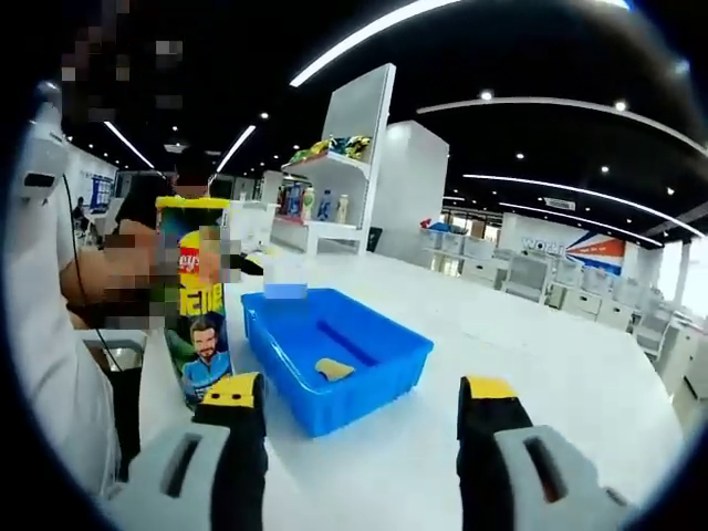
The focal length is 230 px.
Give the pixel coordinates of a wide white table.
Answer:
[553, 387]

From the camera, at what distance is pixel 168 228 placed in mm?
121

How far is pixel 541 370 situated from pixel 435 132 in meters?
4.08

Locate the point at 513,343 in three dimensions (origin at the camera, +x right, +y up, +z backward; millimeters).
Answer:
(330, -173, -423)

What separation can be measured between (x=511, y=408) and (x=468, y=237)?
2.64 metres

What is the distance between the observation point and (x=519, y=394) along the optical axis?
252 mm

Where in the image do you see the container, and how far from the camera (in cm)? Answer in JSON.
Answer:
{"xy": [197, 299], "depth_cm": 14.3}

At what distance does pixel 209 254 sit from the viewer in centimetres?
14.7

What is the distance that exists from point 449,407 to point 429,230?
266.5cm

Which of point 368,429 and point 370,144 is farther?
point 370,144

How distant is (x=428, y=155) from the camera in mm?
3085

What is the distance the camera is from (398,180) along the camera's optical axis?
9.335 feet

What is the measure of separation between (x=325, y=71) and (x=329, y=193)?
212.5 cm

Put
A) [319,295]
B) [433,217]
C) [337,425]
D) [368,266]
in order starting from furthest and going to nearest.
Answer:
[433,217] > [368,266] > [319,295] > [337,425]

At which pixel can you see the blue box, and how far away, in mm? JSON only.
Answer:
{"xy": [332, 356], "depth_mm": 322}

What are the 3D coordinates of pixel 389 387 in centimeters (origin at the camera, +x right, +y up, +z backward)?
(2.6, -13.0, -22.5)

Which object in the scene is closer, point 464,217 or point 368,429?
point 368,429

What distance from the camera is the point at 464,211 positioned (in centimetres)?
522.1

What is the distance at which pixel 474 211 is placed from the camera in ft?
16.86

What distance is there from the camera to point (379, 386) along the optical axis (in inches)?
8.17
